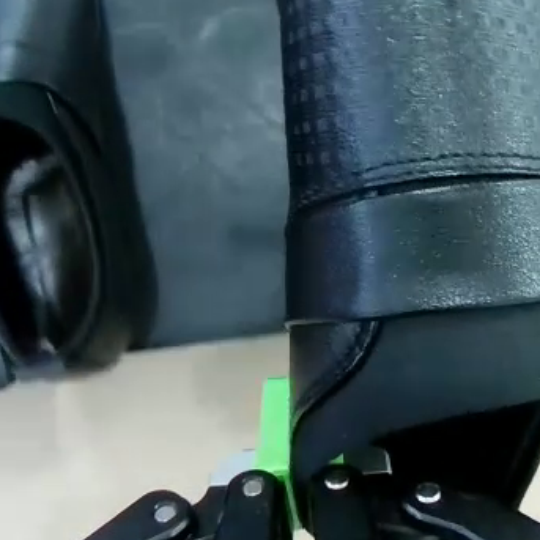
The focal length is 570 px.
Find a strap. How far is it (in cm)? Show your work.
Location: (479, 244)
Edges: (445, 186), (456, 307)
Size in the image = sqrt((456 - 445)**2 + (307 - 186)**2) = 121 px
Physical size ~ 1.9 cm
Distance = focal length * physical size / size in the image = 570 * 1.9 / 121 = 9.0 cm
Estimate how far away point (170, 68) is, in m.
0.286
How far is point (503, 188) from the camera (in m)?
0.087
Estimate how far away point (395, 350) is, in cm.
9.1
